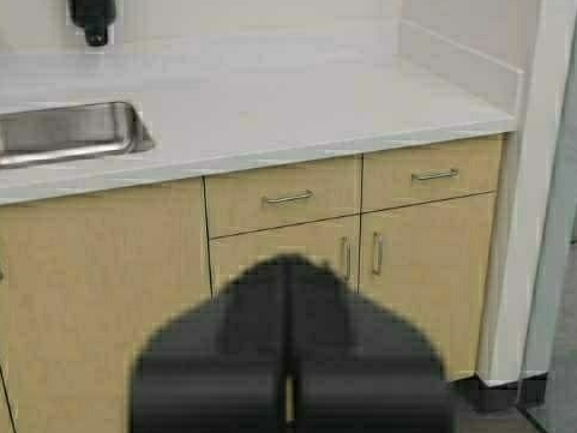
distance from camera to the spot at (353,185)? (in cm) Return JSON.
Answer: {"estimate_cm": 160.3}
